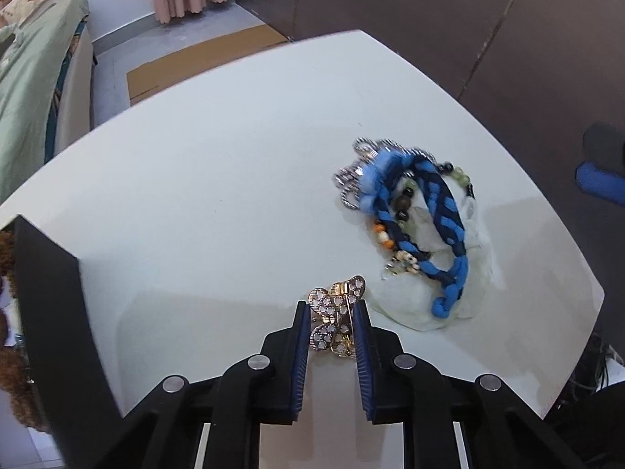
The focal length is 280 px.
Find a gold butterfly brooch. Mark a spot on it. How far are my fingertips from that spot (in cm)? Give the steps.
Where the fingertips would meet: at (329, 312), depth: about 13.1 cm
Gold butterfly brooch: at (336, 318), depth: about 12.9 cm
Ahead = object depth - fingertip depth = 12.9 - 13.1 = -0.2 cm
Right of the fingertips: about 0.4 cm
Down from the fingertips: about 0.3 cm
Straight-line distance = sqrt(ahead^2 + right^2 + down^2) = sqrt((-0.2)^2 + 0.4^2 + 0.3^2) = 0.5 cm
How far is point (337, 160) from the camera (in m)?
0.175
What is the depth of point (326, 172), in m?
0.170
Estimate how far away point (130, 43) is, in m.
0.931
